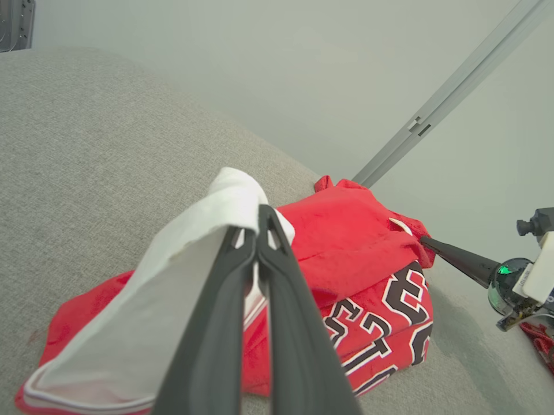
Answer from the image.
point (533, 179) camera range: 753 mm
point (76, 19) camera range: 600 mm
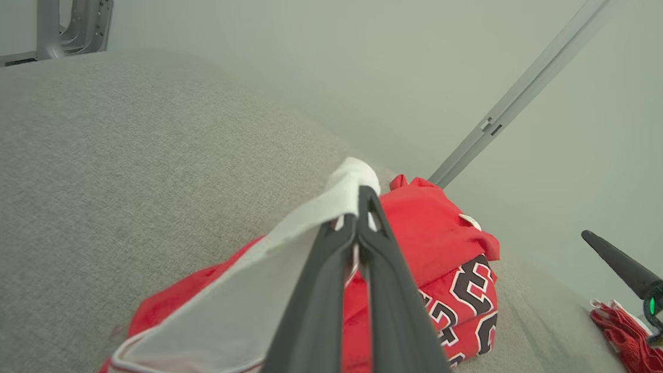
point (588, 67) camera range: 590 mm
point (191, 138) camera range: 277 mm
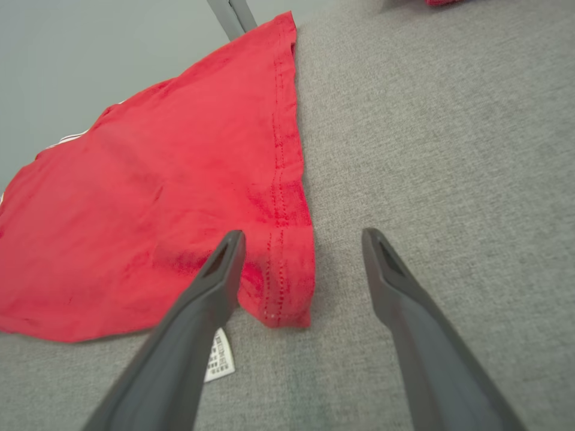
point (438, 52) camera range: 169 mm
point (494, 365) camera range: 88 mm
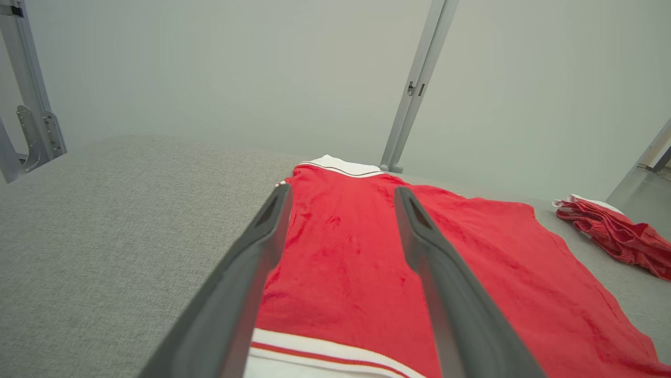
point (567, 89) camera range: 737 mm
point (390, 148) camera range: 782 mm
